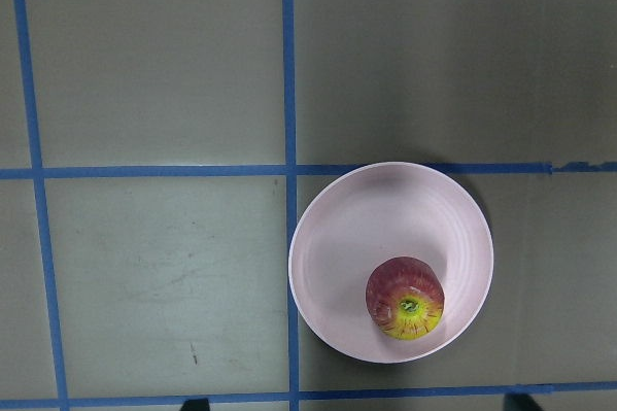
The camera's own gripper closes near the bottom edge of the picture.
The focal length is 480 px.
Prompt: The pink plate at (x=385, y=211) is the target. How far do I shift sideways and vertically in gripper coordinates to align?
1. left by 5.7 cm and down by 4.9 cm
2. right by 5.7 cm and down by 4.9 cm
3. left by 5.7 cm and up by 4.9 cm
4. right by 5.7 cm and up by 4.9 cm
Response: 4

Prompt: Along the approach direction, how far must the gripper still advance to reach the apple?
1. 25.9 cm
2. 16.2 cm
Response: 1

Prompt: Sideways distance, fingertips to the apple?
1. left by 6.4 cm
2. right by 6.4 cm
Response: 2

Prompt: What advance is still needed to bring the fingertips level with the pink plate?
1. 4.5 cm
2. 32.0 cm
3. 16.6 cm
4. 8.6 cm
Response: 2

